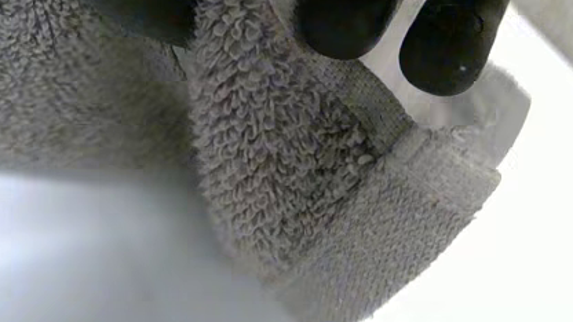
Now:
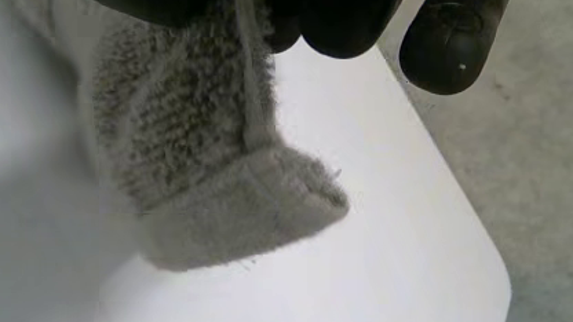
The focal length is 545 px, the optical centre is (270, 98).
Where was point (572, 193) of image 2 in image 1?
out of view
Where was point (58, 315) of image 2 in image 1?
out of view
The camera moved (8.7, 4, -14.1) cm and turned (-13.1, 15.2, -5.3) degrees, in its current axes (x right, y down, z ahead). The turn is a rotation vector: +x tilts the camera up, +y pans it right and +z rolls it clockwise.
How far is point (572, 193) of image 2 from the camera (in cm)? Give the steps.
In image 1: out of view, so can't triangulate
Depth ≈ 66.0 cm
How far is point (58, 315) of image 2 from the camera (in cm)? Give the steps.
In image 1: out of view, so can't triangulate
Depth ≈ 26.0 cm
